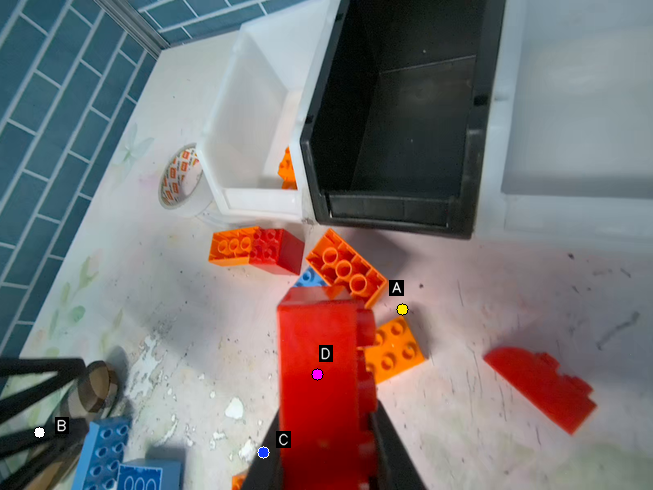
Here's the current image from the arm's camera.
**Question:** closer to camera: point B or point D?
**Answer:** Point D, it seems.

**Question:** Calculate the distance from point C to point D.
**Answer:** They're about 25 mm apart.

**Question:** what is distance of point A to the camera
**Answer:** I'd say 217 mm.

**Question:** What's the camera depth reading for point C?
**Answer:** Its depth is about 69 mm.

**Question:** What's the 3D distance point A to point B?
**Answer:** Around 245 mm.

